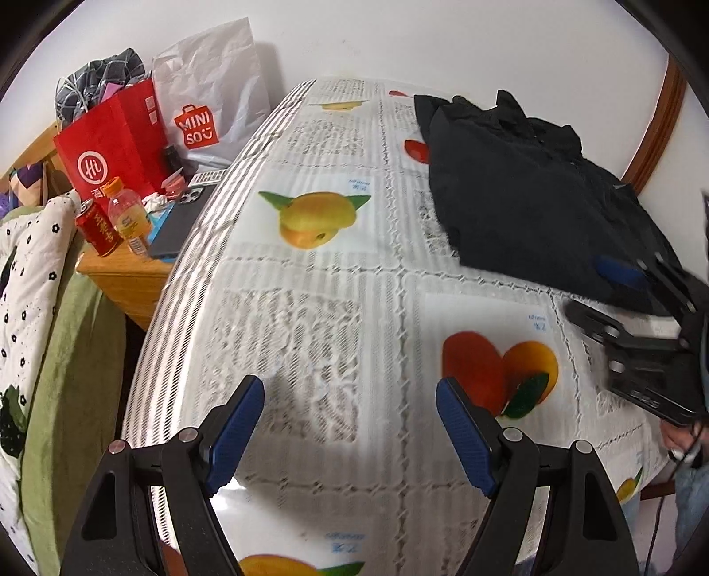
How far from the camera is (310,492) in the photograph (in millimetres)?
98

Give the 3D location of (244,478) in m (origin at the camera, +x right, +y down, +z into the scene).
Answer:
(-0.048, 0.077, 0.098)

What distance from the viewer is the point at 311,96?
32.3cm

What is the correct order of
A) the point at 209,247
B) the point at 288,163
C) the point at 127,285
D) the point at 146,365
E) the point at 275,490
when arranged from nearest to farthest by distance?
the point at 275,490 < the point at 146,365 < the point at 209,247 < the point at 288,163 < the point at 127,285

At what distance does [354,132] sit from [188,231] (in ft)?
0.784

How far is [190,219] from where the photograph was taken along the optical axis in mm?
310

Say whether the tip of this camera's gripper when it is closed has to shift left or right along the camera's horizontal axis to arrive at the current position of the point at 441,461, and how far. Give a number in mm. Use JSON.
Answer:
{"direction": "right", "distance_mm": 43}

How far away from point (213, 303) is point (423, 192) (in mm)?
181

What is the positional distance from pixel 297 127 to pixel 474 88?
1.385 feet

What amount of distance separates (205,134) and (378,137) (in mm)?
360

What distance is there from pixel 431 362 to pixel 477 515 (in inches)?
3.38

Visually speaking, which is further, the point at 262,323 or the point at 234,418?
the point at 262,323

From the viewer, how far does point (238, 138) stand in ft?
1.343

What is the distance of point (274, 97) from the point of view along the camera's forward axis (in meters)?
0.436

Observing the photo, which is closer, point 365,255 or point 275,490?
point 275,490

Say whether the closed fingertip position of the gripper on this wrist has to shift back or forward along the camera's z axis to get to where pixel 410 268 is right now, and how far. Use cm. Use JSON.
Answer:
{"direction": "forward", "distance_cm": 3.2}

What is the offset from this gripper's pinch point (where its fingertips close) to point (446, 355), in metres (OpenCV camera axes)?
(0.051, -0.009, 0.005)

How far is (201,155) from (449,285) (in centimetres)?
53.1

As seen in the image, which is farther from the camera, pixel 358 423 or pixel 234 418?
pixel 358 423

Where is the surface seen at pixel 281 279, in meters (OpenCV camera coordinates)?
(-0.039, -0.015, 0.151)

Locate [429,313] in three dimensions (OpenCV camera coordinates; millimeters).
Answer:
(44, 4, 148)

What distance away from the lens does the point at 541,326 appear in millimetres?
147

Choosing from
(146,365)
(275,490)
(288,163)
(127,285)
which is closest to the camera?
(275,490)

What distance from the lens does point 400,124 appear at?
0.284 metres

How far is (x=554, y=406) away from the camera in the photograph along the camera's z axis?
4.75 inches

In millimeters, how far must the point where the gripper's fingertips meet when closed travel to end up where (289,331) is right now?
38

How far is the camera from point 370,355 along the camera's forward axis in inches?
5.24
